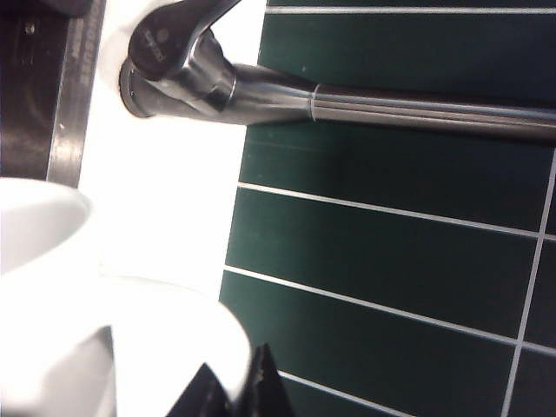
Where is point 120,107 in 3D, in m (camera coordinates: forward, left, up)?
(0.289, 0.118, 0.073)

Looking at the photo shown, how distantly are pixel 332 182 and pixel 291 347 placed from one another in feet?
0.479

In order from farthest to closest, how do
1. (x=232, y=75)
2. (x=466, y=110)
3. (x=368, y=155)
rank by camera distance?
1. (x=368, y=155)
2. (x=232, y=75)
3. (x=466, y=110)

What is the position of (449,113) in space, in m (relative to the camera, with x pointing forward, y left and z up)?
(0.225, -0.094, 0.053)

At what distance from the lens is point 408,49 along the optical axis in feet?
1.026

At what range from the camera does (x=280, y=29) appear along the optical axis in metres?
0.346

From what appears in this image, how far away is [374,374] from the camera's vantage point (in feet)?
1.040

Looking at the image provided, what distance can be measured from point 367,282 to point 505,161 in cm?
13.8

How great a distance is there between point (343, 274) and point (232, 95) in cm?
16.8

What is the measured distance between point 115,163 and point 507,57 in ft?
0.984

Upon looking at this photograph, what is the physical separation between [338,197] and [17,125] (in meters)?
0.230

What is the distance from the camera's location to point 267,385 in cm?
8.0

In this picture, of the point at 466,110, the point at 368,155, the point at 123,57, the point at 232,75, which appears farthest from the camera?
the point at 368,155

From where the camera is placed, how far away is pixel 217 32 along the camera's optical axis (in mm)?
340

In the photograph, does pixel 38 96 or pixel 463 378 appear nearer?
pixel 38 96

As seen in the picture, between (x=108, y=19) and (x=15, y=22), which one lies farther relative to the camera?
(x=108, y=19)

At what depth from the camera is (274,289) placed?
346mm

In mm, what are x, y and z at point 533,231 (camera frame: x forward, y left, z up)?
(284, -180, -17)

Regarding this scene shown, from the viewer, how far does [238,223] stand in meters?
0.360

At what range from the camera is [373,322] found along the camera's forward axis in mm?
317

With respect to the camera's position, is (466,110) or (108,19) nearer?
(466,110)

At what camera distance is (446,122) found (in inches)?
8.97

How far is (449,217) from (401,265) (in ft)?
0.169
